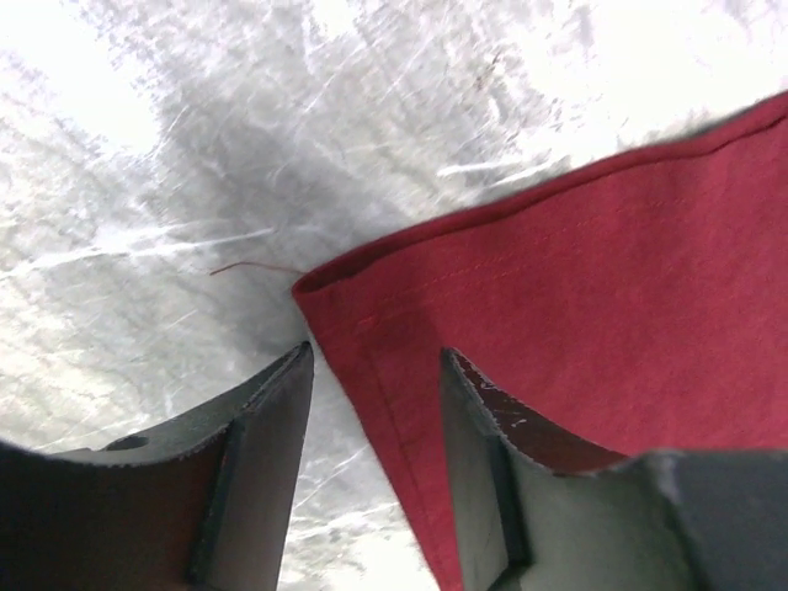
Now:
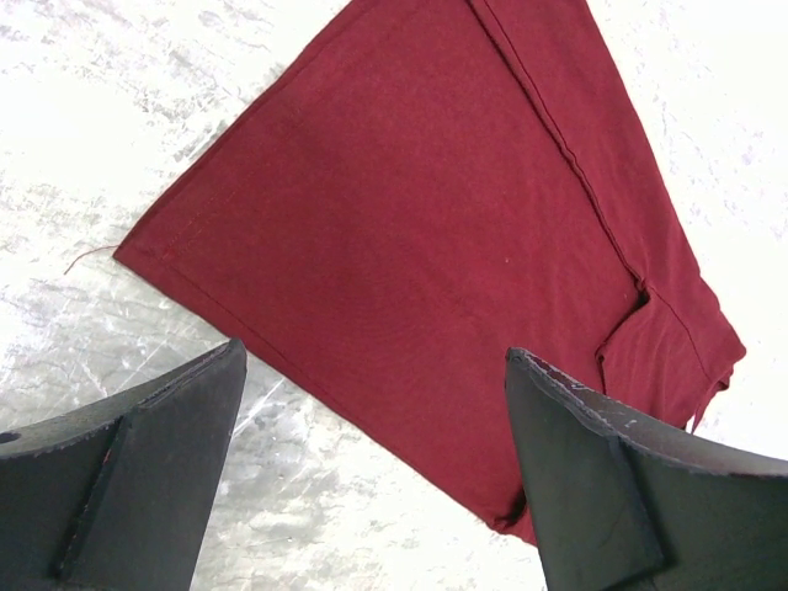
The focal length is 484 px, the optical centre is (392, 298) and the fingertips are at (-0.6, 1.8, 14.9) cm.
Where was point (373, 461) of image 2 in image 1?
out of view
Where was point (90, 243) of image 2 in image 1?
[272, 247]
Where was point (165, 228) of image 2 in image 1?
[382, 279]
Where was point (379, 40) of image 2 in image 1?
out of view
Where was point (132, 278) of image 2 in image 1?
[296, 319]
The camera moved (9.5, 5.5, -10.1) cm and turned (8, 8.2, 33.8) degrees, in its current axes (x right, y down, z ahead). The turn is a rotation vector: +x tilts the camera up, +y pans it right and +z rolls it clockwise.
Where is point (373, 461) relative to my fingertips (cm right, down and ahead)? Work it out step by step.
Match in image 1: out of view, so can't triangulate
Estimated depth ≈ 33.2 cm
Right of the camera = (x − centre x) × depth ÷ focal length = (373 − 392) × 33.2 ÷ 484 = -1.3 cm
Down from the camera = (y − centre y) × depth ÷ focal length = (461 − 298) × 33.2 ÷ 484 = 11.2 cm
Offset = (right, down, depth) − fingertips = (-1.3, 11.2, 33.2) − (-0.6, 1.8, 14.9) = (-0.7, 9.4, 18.3) cm
Between the fingers? no
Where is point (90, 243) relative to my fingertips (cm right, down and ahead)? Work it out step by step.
Match in image 1: (272, 247)
Lens distortion: small
Without the rotation = (272, 247) rotated by (-8, -8.2, -33.8) degrees = (209, 410)
Disparity in y = 410 − 243 = 167 px
Pixels from centre = 410 − 298 = 112 px
Depth = (focal length × move down − pixels from centre × move ahead) ÷ disparity = (484 × 5.5 − 112 × (-10.1)) ÷ 167 = (2662 − (-1131.2)) ÷ 167 = 3793.2 ÷ 167 = 22.7 cm
Right of the camera = (x − centre x) × depth ÷ focal length = (90 − 392) × 22.7 ÷ 484 = -14.2 cm
Down from the camera = (y − centre y) × depth ÷ focal length = (243 − 298) × 22.7 ÷ 484 = -2.6 cm
Offset = (right, down, depth) − fingertips = (-14.2, -2.6, 22.7) − (-0.6, 1.8, 14.9) = (-13.6, -4.4, 7.8) cm
Between the fingers? no
